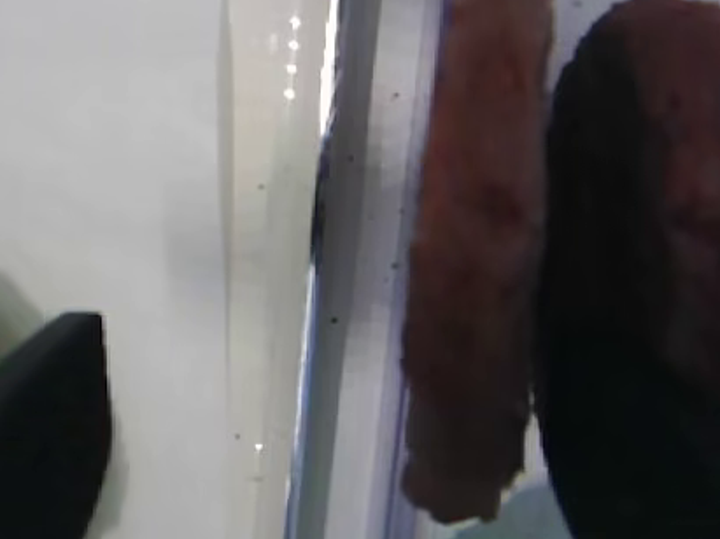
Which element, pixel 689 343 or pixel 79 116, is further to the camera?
pixel 79 116

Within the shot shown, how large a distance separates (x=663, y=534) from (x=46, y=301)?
155mm

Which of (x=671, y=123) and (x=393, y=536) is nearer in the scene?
(x=671, y=123)

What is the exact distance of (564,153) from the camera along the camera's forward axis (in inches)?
6.17

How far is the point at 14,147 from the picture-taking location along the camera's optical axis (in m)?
0.19

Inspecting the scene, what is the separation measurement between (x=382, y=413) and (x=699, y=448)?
0.13 meters

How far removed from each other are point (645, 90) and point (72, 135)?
129 mm

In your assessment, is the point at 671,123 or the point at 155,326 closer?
the point at 671,123

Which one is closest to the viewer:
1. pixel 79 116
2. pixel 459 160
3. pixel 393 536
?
pixel 459 160

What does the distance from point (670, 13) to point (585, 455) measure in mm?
65

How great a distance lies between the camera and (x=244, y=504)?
218mm

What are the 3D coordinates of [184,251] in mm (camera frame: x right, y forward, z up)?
(-41, 199, 4)

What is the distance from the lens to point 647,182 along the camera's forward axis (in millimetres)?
111

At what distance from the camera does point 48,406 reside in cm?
9.9

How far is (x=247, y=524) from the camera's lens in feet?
0.72

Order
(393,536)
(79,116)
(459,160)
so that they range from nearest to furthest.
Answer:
(459,160) < (79,116) < (393,536)

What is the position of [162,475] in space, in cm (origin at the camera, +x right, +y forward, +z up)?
(-4.9, 21.5, -5.0)

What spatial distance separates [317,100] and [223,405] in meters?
0.08

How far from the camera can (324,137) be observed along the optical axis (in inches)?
7.57

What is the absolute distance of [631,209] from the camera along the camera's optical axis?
0.12 meters

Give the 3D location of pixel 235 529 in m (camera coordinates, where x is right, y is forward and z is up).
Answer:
(-0.031, 0.219, -0.064)

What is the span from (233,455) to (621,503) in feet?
0.42

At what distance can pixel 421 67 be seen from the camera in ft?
0.62
